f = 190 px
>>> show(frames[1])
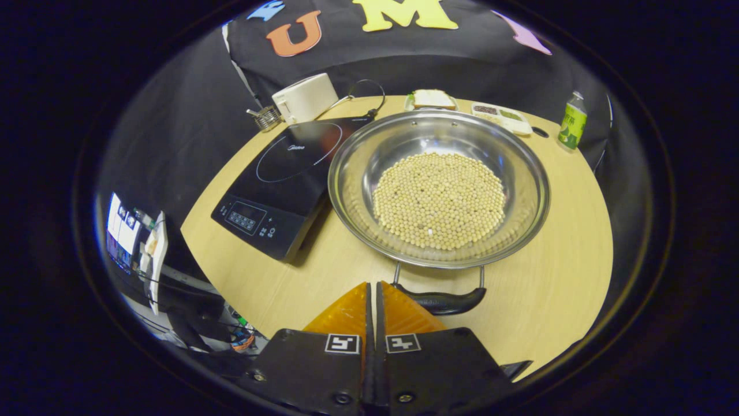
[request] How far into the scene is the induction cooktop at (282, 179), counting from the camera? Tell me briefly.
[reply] That's 278 mm.
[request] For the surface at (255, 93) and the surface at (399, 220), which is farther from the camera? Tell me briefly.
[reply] I'd go with the surface at (255, 93).
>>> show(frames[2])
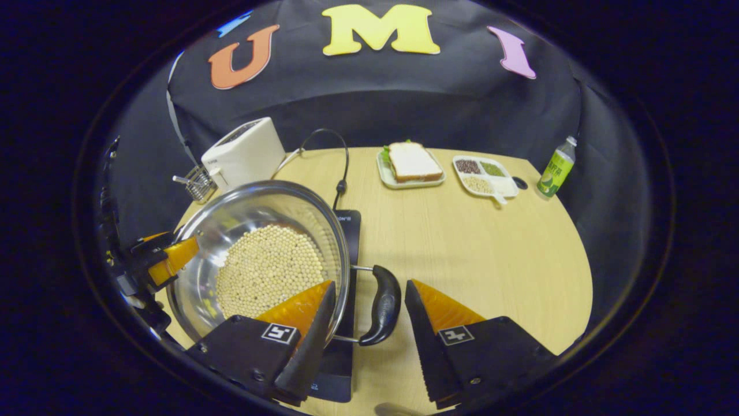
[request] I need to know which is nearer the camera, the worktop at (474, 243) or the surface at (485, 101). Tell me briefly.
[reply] The worktop at (474, 243) is the nearer one.
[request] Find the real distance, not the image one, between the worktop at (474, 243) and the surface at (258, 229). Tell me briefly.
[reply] My estimate is 356 mm.
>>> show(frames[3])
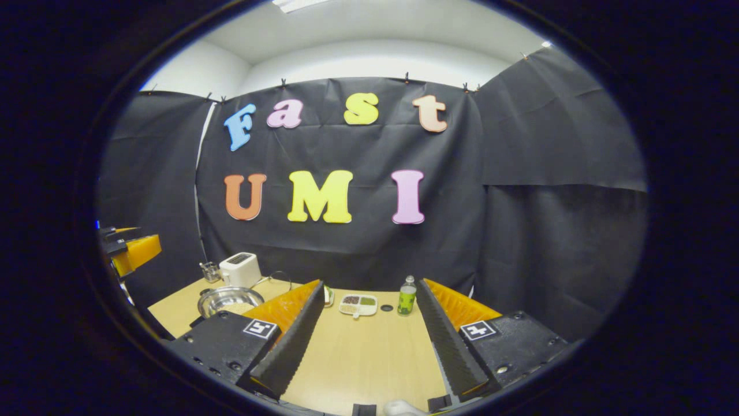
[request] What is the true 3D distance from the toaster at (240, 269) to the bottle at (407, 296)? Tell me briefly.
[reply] Somewhere around 747 mm.
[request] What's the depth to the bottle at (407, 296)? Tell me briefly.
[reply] Maybe 595 mm.
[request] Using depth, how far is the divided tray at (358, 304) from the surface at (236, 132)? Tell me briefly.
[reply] The distance is about 1287 mm.
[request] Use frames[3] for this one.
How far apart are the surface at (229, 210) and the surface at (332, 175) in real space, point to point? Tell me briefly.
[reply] About 670 mm.
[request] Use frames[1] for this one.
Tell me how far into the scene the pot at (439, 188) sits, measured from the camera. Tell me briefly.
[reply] Somewhere near 246 mm.
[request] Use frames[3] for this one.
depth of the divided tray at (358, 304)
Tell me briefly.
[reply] About 693 mm.
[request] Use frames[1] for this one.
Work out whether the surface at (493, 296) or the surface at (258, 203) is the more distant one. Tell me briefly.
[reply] Farther: the surface at (258, 203)
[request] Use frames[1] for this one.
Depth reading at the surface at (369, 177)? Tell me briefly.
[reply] It's about 269 mm away.
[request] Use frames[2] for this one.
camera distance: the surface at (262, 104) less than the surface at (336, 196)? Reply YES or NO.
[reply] NO
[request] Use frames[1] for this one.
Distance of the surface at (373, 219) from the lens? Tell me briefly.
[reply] The camera is 234 mm from the surface at (373, 219).
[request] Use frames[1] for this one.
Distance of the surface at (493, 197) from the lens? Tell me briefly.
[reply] I'd estimate 219 mm.
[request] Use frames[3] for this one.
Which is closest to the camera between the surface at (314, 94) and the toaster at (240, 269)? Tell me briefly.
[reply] the toaster at (240, 269)
